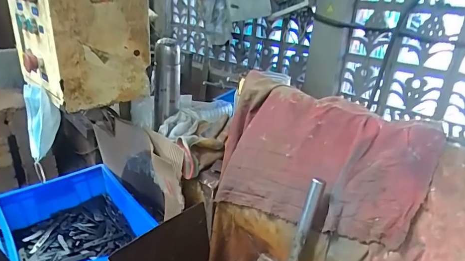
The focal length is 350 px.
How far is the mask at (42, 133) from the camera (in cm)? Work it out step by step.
Opposite edges: (32, 84), (44, 182)
Actual size ≈ 21.8 cm
Size in pixels = sqrt((44 - 32)^2 + (182 - 84)^2) = 99 px
Distance = focal length * actual size / size in pixels = 350 * 21.8 / 99 = 77.1 cm
